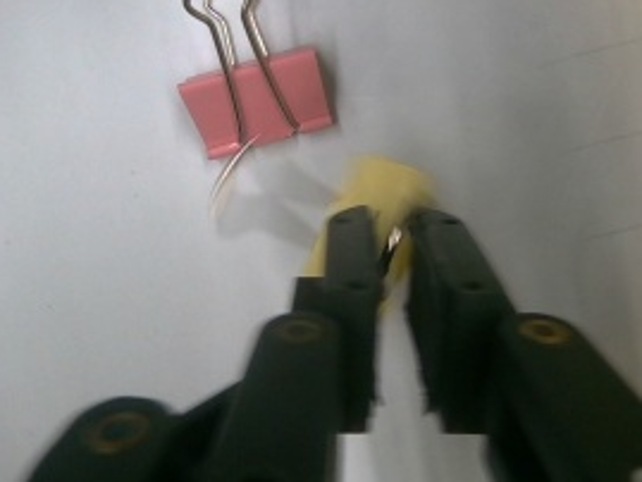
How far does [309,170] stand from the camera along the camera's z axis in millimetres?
174

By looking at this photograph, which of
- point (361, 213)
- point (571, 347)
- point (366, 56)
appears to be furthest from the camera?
point (366, 56)

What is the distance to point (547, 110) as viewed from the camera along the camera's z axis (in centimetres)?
16.9

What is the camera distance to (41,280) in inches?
7.09

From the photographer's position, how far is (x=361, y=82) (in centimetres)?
17.1

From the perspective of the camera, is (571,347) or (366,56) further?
(366,56)

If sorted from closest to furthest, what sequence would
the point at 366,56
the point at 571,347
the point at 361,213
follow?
the point at 571,347
the point at 361,213
the point at 366,56

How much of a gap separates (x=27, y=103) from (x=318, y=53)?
97 mm

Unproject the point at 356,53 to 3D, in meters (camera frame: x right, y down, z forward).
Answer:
(0.012, -0.062, 0.170)

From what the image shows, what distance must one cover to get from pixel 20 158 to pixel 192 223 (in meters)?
0.06

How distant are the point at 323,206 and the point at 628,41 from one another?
11.6 cm

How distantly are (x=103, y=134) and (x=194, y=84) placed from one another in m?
0.04

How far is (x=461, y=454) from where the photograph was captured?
0.18 meters

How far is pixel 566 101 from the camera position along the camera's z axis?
0.552 ft

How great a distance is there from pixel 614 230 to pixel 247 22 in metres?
0.14

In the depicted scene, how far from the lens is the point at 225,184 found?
6.89 inches

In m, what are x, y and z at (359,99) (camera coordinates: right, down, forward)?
(0.013, -0.047, 0.171)

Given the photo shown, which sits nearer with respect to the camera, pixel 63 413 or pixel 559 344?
pixel 559 344

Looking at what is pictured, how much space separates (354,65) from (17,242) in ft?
0.42

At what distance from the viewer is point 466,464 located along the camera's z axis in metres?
0.18

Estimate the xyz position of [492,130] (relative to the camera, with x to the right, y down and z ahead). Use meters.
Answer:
(0.058, -0.037, 0.170)

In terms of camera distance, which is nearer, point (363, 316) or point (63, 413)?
point (363, 316)

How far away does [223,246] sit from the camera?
17.7 cm
